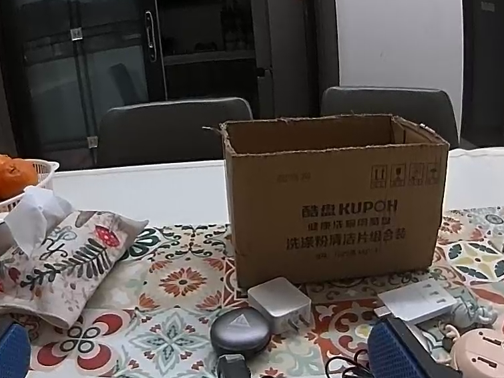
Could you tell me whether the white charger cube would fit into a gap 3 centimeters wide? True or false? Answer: false
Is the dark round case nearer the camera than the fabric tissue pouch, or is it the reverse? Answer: the dark round case
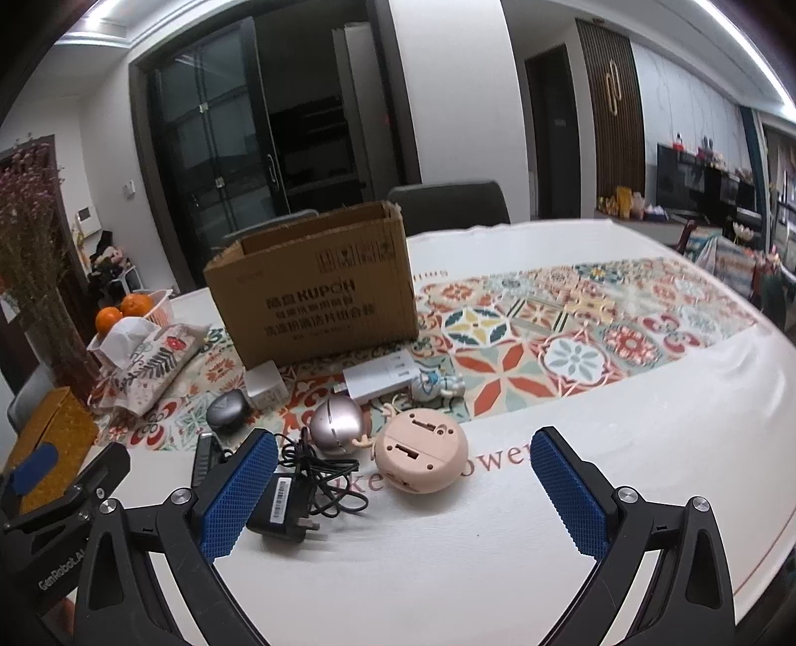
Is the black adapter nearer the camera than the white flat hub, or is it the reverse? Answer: the black adapter
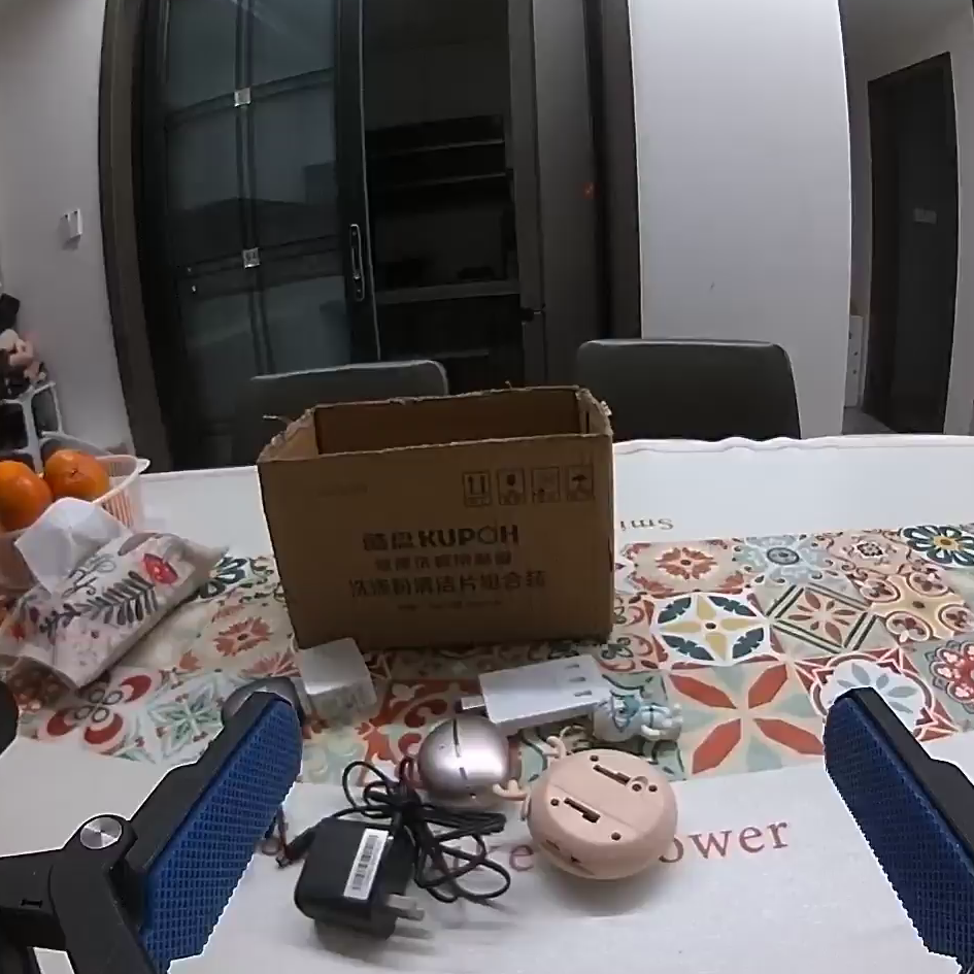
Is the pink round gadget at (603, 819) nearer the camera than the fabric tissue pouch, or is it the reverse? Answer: the pink round gadget
